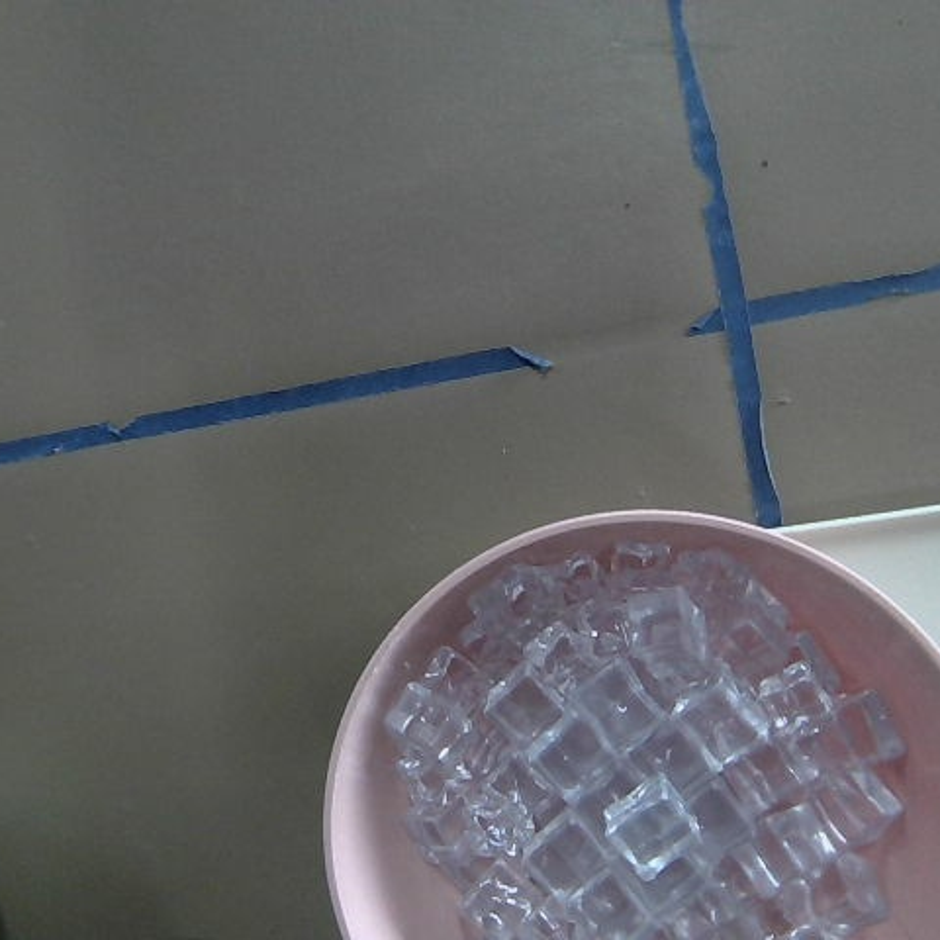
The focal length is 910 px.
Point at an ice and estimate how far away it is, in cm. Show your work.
Position in the image: (653, 831)
Endpoints: (619, 850), (684, 802)
Size in pixels = √((684 - 619)² + (850 - 802)²) = 81 px
Physical size ≈ 2.7 cm
Distance from the camera = focal length · physical size / size in pixels = 910 · 2.7 / 81 = 30.3 cm
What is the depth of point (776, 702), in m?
0.30
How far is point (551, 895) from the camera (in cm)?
31.4
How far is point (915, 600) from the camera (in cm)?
35.1
